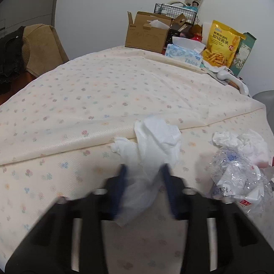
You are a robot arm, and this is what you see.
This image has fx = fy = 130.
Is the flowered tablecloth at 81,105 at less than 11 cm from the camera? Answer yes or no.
No
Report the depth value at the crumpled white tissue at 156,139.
The camera is 14.0 cm from the crumpled white tissue at 156,139.
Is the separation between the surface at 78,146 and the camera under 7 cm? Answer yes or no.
No
